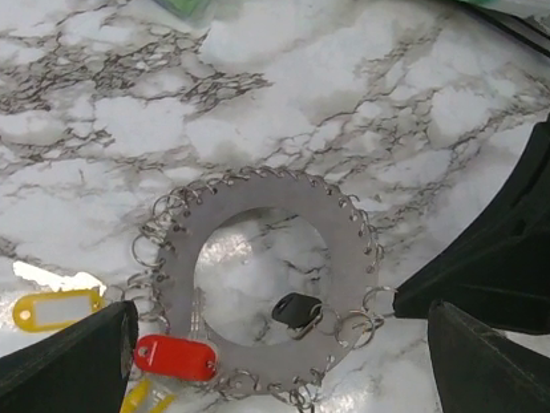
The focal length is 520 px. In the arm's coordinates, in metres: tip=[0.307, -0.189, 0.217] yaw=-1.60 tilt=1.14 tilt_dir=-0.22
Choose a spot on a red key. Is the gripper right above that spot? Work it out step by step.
Red key: pixel (176, 356)
Going straight down, the gripper lands at: (180, 341)
Gap right in the picture ≈ -0.002 m
Gap up in the picture ≈ -0.009 m
Picture right, in the arm's axes = (cos(yaw), sin(yaw)) = (cos(-1.60), sin(-1.60)) = (-0.029, -1.000)
Picture up, in the arm's axes = (-sin(yaw), cos(yaw)) = (1.000, -0.029)
Move = gap right * picture right + gap up * picture up = -0.002 * (-0.029, -1.000) + (-0.009) * (1.000, -0.029) = (-0.009, 0.002) m
Target = tip + move = (0.307, -0.189) + (-0.009, 0.002) = (0.298, -0.187) m
Length of the move = sqrt((-0.009)^2 + 0.002^2) = 0.009 m
Lined up (within 0.02 m)? 0.009 < 0.02, so yes
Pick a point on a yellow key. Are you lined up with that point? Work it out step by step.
Yellow key: pixel (57, 310)
Going straight down, the gripper lands at: (180, 341)
Gap right in the picture ≈ -0.067 m
Gap up in the picture ≈ 0.018 m
Picture right, in the arm's axes = (cos(yaw), sin(yaw)) = (cos(-1.60), sin(-1.60)) = (-0.029, -1.000)
Picture up, in the arm's axes = (-sin(yaw), cos(yaw)) = (1.000, -0.029)
Move = gap right * picture right + gap up * picture up = -0.067 * (-0.029, -1.000) + 0.018 * (1.000, -0.029) = (0.020, 0.066) m
Target = tip + move = (0.307, -0.189) + (0.020, 0.066) = (0.327, -0.123) m
Length of the move = sqrt(0.020^2 + 0.066^2) = 0.069 m
Lined up (within 0.02 m)? 0.069 >= 0.02, so no
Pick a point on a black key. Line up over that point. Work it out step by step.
Black key: pixel (296, 312)
Going straight down, the gripper lands at: (180, 341)
Gap right in the picture ≈ 0.069 m
Gap up in the picture ≈ 0.018 m
Picture right, in the arm's axes = (cos(yaw), sin(yaw)) = (cos(-1.60), sin(-1.60)) = (-0.029, -1.000)
Picture up, in the arm's axes = (-sin(yaw), cos(yaw)) = (1.000, -0.029)
Move = gap right * picture right + gap up * picture up = 0.069 * (-0.029, -1.000) + 0.018 * (1.000, -0.029) = (0.016, -0.070) m
Target = tip + move = (0.307, -0.189) + (0.016, -0.070) = (0.323, -0.259) m
Length of the move = sqrt(0.016^2 + (-0.070)^2) = 0.072 m
Lined up to begin with (within 0.02 m)? 0.072 >= 0.02, so no
